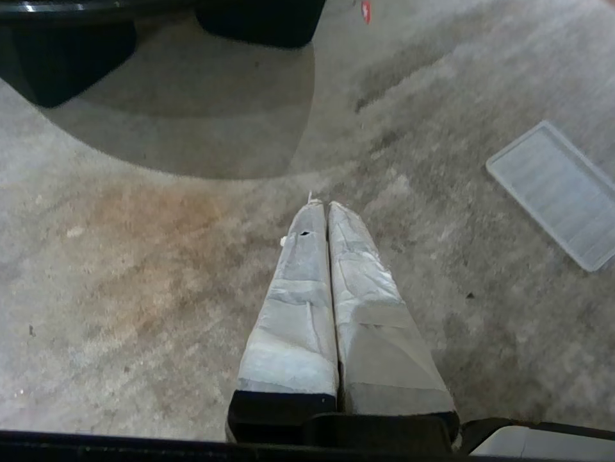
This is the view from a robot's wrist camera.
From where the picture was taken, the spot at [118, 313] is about 638mm away.
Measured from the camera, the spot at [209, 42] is 863mm away.
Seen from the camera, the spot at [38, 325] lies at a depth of 620mm.
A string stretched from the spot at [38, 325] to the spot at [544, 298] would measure 835mm.
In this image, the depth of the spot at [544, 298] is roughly 726mm.
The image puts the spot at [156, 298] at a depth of 653mm.
